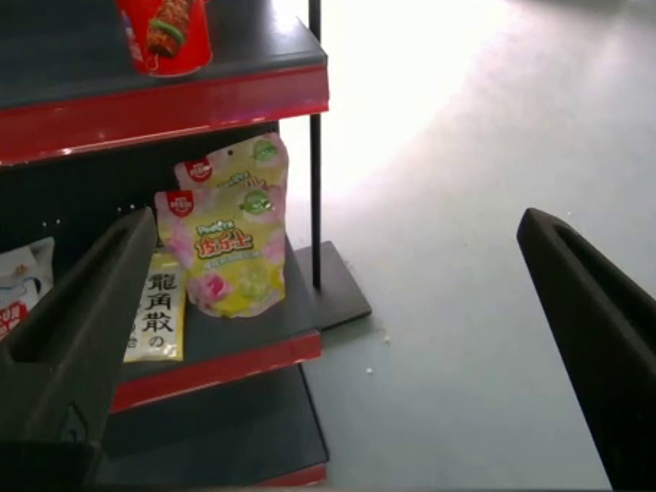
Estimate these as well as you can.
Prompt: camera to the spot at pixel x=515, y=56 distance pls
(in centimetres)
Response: around 242.4 cm

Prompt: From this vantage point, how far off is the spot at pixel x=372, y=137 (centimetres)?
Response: around 194.6 cm

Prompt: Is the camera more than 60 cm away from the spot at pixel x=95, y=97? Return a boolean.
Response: false

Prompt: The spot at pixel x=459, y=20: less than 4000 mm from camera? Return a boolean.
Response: true

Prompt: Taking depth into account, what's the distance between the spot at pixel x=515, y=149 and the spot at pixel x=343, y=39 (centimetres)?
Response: around 110.1 cm

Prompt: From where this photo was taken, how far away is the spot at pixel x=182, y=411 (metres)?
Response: around 1.025 m

